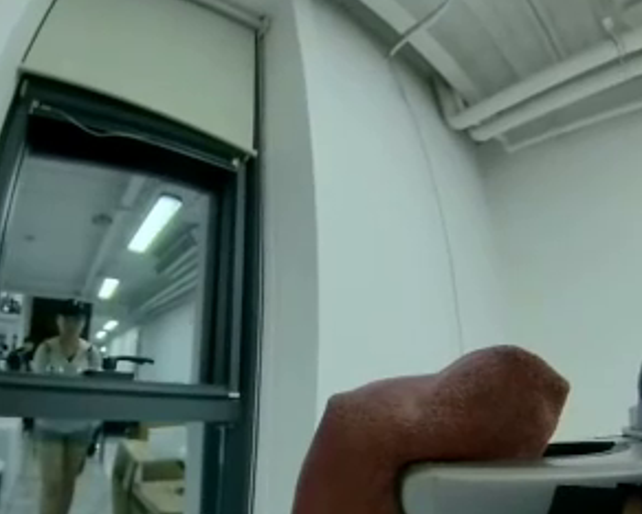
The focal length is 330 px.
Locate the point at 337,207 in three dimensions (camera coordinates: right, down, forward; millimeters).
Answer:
(45, -133, 959)

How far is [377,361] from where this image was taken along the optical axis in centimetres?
89.5

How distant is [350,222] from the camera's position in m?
0.979

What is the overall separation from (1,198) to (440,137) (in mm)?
1878

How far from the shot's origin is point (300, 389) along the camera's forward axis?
2.495 ft

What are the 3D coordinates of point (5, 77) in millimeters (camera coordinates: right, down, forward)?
(-636, -471, 530)

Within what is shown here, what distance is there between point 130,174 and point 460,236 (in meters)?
1.374

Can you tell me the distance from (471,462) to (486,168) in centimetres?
253.3

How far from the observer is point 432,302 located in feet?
3.925

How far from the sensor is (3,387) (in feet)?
1.477

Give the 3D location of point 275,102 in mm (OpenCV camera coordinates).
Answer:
(-129, -538, 1176)

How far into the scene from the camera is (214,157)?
1.064 metres

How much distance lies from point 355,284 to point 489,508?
0.826 meters

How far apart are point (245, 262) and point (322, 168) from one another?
1.138 feet

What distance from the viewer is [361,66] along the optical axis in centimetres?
144.2

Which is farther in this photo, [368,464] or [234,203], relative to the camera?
[234,203]

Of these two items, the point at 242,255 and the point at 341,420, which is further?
the point at 242,255

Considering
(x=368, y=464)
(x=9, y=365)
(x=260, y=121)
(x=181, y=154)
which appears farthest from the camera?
(x=260, y=121)

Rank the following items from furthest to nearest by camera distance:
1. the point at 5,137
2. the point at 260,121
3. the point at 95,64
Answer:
1. the point at 260,121
2. the point at 95,64
3. the point at 5,137

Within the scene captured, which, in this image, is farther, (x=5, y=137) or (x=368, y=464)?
(x=5, y=137)

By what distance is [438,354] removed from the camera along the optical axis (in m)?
1.150

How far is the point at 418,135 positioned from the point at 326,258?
3.309 feet

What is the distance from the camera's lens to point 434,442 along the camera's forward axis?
107 millimetres
